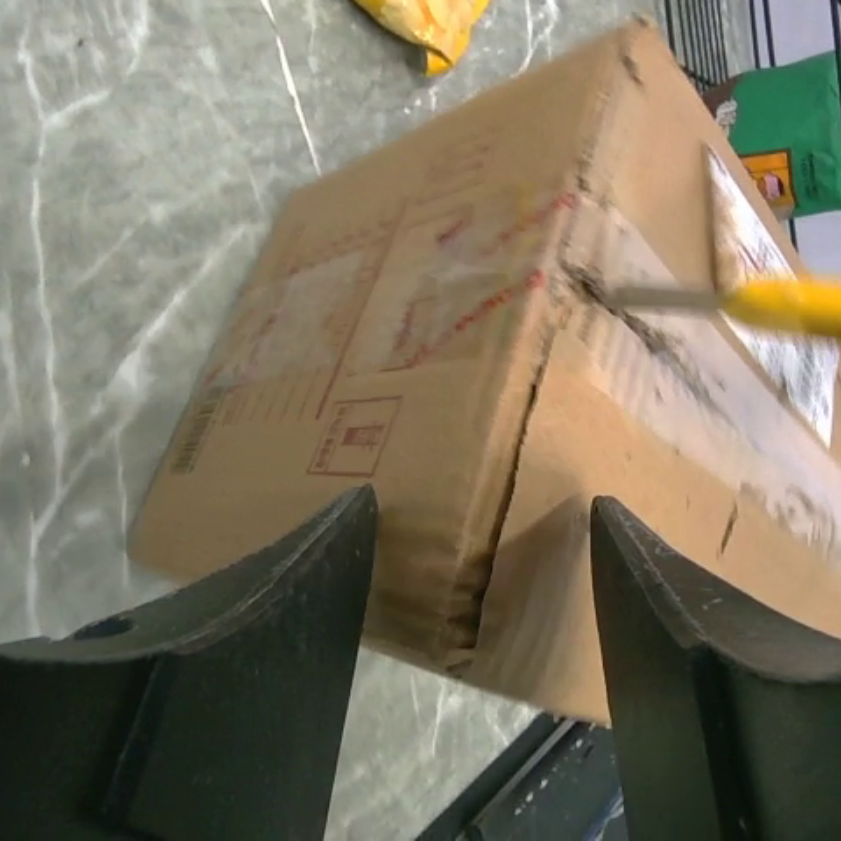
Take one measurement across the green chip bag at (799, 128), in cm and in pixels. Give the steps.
Physical size: about 12.1 cm
Opposite edges: (784, 65), (821, 213)
Size in pixels = sqrt((821 - 784)^2 + (213 - 65)^2) = 153 px
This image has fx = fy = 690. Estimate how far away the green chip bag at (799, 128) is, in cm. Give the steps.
Distance from the camera = focal length * physical size / size in pixels = 690 * 12.1 / 153 = 54.6 cm
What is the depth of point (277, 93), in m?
0.314
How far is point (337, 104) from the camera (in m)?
0.337
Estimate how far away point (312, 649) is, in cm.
10.1
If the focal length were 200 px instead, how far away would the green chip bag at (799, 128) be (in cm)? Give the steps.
Distance from the camera = focal length * physical size / size in pixels = 200 * 12.1 / 153 = 15.8 cm
